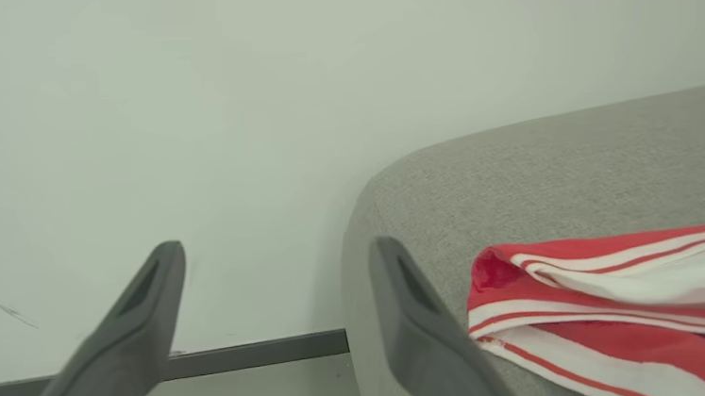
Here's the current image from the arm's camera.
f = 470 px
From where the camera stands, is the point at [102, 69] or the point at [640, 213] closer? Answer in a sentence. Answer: Comparing how far the point at [102, 69] and the point at [640, 213] are from the camera, the nearer is the point at [640, 213].
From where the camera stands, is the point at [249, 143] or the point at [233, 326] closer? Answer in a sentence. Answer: Comparing how far the point at [249, 143] and the point at [233, 326] are from the camera, the nearer is the point at [249, 143].
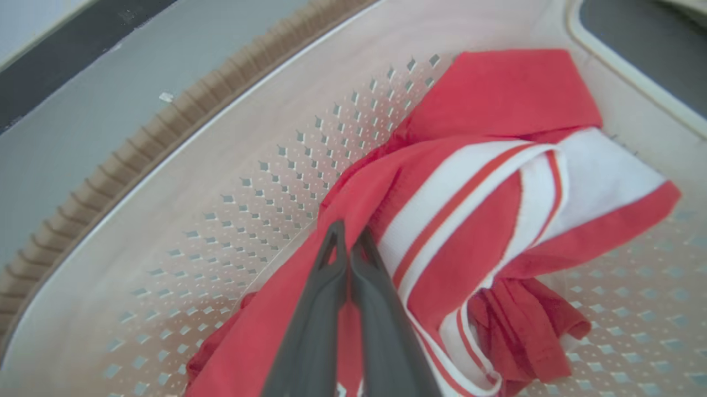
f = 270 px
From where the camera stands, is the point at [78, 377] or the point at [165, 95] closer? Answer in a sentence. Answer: Comparing how far the point at [78, 377] and the point at [165, 95] are from the camera, the nearer is the point at [78, 377].
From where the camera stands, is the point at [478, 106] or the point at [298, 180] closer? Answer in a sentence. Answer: Comparing how far the point at [478, 106] and the point at [298, 180] are from the camera, the nearer is the point at [478, 106].
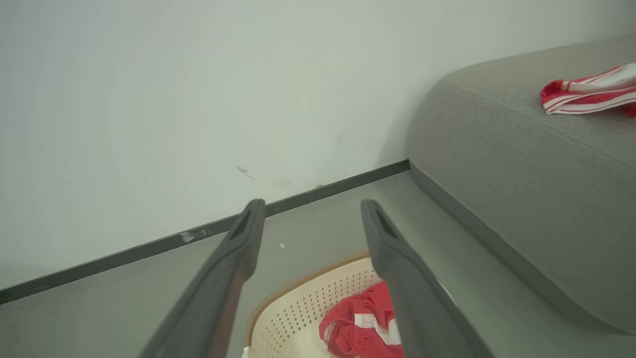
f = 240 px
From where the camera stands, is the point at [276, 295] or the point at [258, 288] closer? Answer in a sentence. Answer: Comparing how far the point at [276, 295] and the point at [258, 288] are from the camera, the nearer is the point at [276, 295].
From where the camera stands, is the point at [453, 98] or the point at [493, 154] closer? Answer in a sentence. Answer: Comparing how far the point at [453, 98] and the point at [493, 154] are from the camera, the nearer is the point at [493, 154].
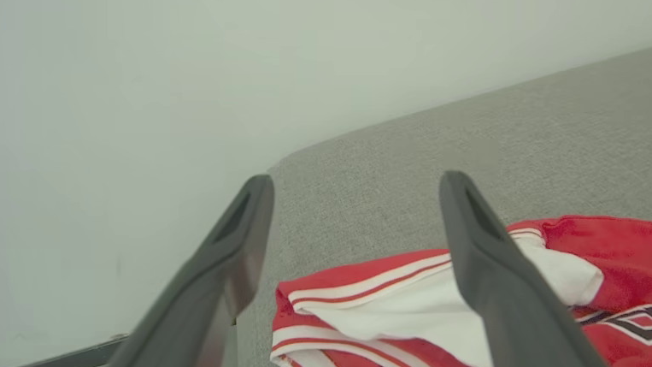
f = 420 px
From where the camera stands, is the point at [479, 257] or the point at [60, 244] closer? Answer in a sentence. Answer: Comparing how far the point at [479, 257] and the point at [60, 244] are from the camera, the nearer is the point at [479, 257].
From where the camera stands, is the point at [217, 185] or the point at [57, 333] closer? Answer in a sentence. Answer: Comparing how far the point at [217, 185] and the point at [57, 333] are from the camera, the nearer is the point at [217, 185].
